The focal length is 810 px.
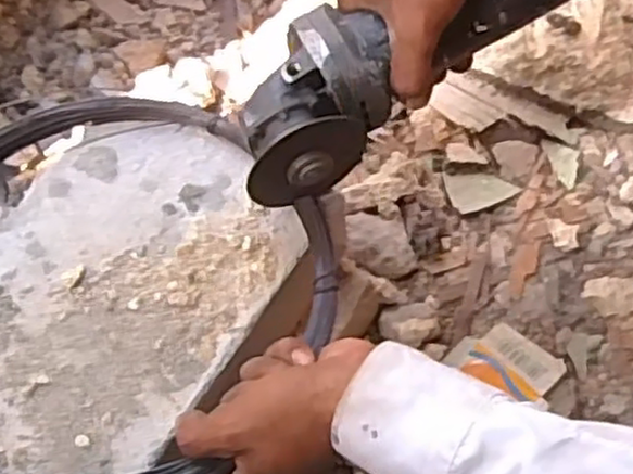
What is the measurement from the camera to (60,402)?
1.570 feet

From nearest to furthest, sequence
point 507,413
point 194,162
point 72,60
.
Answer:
point 507,413
point 194,162
point 72,60

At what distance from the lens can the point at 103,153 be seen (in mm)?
576

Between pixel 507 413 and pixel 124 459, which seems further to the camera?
pixel 124 459

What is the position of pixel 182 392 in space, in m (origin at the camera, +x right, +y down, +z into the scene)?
(-0.080, 0.093, 0.478)

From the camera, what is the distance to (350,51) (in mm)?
491

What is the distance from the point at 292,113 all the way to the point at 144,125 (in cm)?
14.5

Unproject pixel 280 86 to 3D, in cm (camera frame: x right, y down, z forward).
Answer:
(-2.2, -9.2, 49.7)

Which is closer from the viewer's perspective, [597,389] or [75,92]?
[597,389]

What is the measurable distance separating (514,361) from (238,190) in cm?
24.0

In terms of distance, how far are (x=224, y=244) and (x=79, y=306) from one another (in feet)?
0.330

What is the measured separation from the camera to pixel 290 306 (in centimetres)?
57.5

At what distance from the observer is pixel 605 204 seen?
0.684 metres

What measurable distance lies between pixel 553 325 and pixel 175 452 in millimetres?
327

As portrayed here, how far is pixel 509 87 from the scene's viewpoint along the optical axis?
723 millimetres

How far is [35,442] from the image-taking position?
1.531ft

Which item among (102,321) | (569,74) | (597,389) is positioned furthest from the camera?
(569,74)

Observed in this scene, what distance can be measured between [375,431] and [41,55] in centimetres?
56.8

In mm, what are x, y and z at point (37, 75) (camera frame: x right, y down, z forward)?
(-272, -157, 789)

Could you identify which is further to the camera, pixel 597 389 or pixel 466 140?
pixel 466 140

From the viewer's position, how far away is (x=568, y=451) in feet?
1.133

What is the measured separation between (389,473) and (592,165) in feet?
1.333

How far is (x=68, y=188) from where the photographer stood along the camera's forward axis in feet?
1.844
